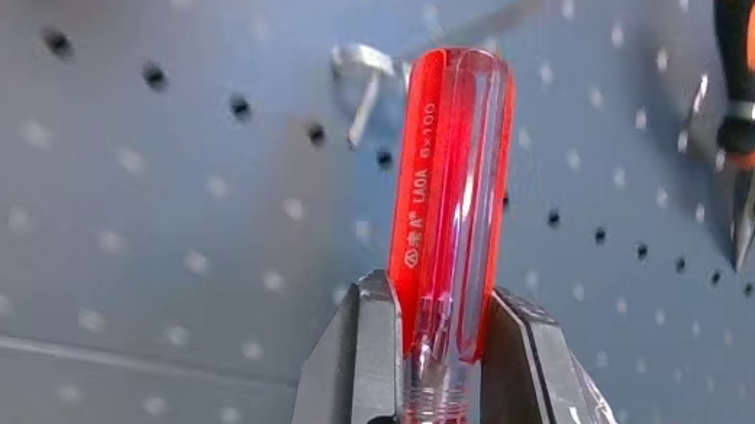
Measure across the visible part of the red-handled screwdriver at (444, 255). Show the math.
Actual size ≈ 3.3 cm
Endpoints: (391, 250), (496, 261)
Apparent size = sqrt((496 - 391)^2 + (261 - 250)^2) = 106 px
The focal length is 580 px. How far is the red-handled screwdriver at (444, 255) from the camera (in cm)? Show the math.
Depth = focal length * actual size / apparent size = 580 * 3.3 / 106 = 18.1 cm
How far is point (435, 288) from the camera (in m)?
0.170
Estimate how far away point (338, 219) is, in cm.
18.8
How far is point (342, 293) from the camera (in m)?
0.193
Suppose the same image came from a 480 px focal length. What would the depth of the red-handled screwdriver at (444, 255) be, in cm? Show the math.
Depth = focal length * actual size / apparent size = 480 * 3.3 / 106 = 14.9 cm
